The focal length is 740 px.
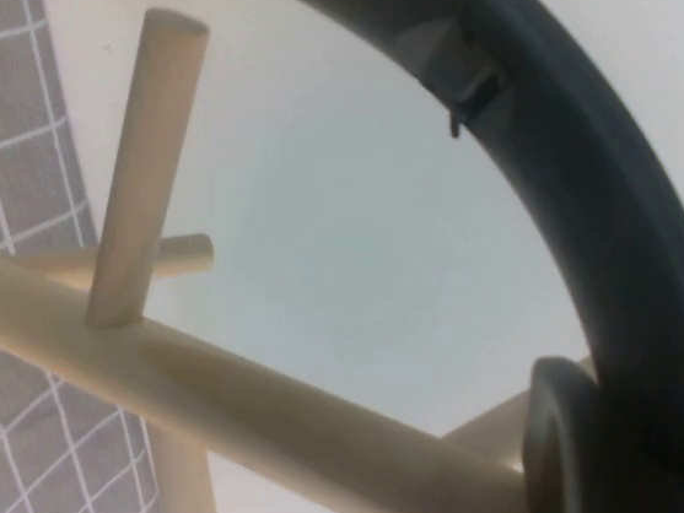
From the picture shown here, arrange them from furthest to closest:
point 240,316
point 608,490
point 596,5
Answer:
point 240,316
point 596,5
point 608,490

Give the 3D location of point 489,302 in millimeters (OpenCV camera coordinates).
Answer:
(77, 24, 392)

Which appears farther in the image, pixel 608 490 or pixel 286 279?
pixel 286 279

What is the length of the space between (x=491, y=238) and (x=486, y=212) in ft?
0.046

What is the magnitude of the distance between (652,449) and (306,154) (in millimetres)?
324

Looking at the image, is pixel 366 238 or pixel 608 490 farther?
pixel 366 238

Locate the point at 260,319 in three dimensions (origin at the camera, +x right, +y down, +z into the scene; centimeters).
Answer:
(-5.0, 3.9, 45.1)

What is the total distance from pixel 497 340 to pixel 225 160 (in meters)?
0.179

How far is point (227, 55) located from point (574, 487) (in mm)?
349

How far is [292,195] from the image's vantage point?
1.334 feet

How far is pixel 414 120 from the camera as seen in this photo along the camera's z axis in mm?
367

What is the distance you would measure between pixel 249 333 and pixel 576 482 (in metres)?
0.390

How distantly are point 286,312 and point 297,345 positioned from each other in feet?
0.080

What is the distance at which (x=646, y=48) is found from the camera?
323 millimetres

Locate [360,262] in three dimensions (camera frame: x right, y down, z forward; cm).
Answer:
(1.0, 0.3, 40.8)

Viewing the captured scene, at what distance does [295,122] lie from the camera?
0.392m

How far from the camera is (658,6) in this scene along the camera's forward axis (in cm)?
31.5

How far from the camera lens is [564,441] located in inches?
3.50

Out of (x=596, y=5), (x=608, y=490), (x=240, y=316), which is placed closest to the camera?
(x=608, y=490)

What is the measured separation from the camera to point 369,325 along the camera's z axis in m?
0.423

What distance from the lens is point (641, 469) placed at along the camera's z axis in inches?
3.18

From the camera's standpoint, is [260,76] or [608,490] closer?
[608,490]

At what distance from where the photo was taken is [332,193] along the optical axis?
39.8 cm
